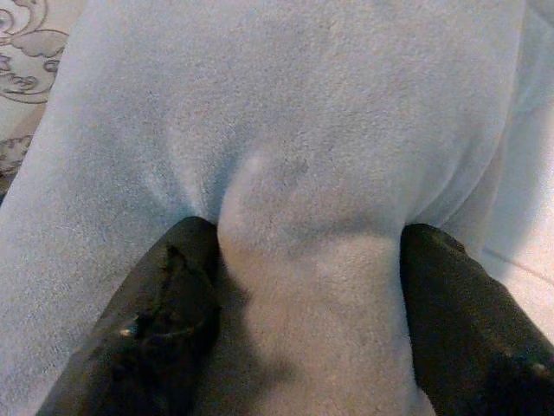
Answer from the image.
How far back from the lens is pixel (x=88, y=67)? Report lengths in mm.
Answer:
The depth is 91 mm.
what is distance between pixel (x=323, y=31) and pixel (x=364, y=341)
Report lengths in mm.
Answer:
My estimate is 74 mm.
Depth reading at pixel (x=312, y=222)? Report lengths in mm.
Answer:
Maybe 79 mm.
Tell me the distance from the camera to pixel (x=275, y=160). Report lengths in mm.
Answer:
Estimated at 83 mm.
What's the z-distance of pixel (x=248, y=348) from the camera? Report lengths in mm.
Answer:
The depth is 79 mm.
Find the depth of pixel (x=314, y=155). Report lengths in mm.
Answer:
It's roughly 78 mm from the lens.
What's the range from the camera to pixel (x=323, y=31)? Report lengths in mm.
Answer:
It's about 83 mm away.
